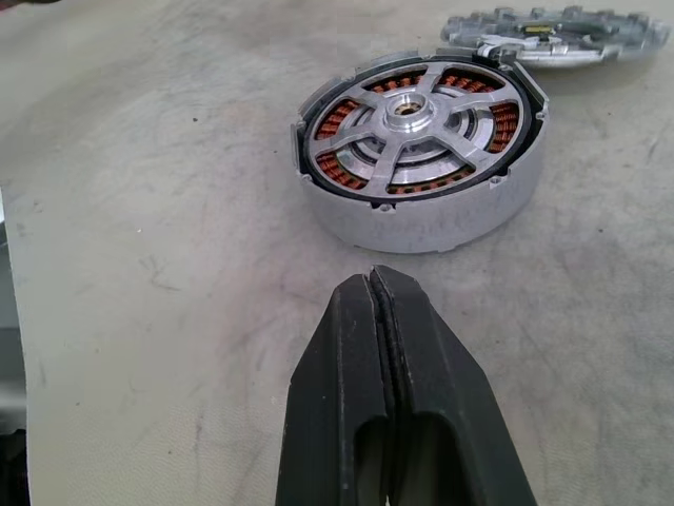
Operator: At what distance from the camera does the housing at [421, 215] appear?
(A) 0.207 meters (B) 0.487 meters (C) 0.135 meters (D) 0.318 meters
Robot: (C) 0.135 meters
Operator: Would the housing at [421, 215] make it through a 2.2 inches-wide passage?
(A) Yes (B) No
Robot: (B) No
